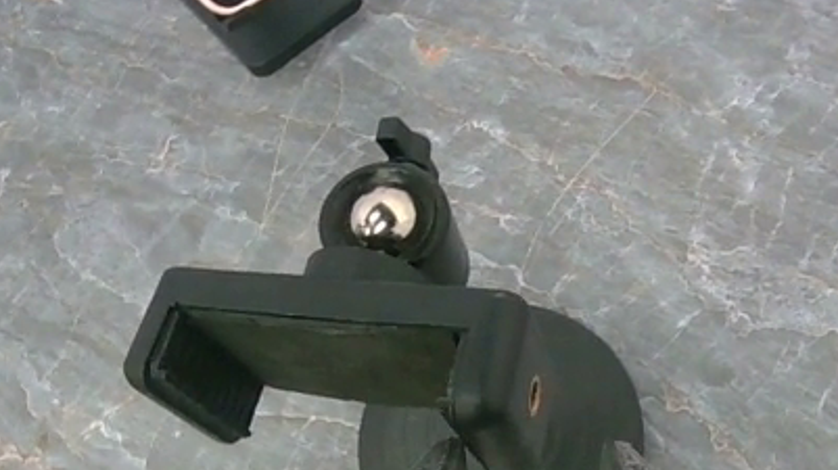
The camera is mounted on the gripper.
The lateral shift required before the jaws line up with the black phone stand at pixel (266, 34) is 14 cm to the left.
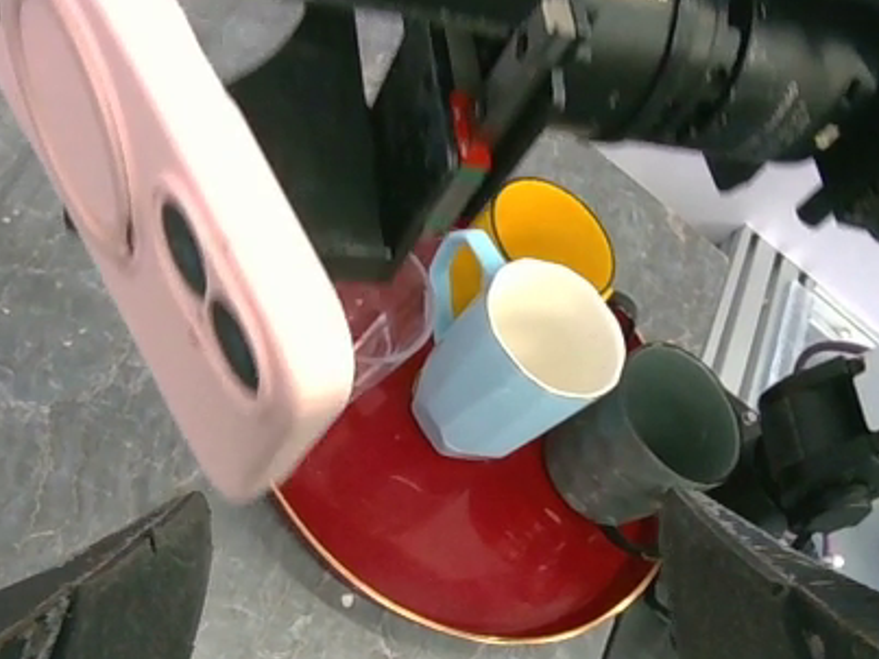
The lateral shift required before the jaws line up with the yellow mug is 6 cm to the right.
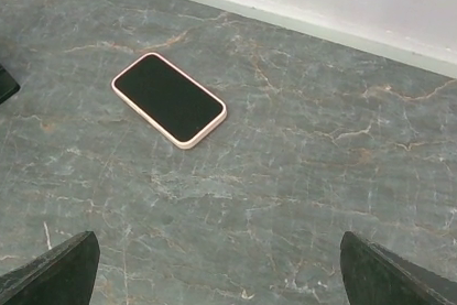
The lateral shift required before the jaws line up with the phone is 7 cm to the left.
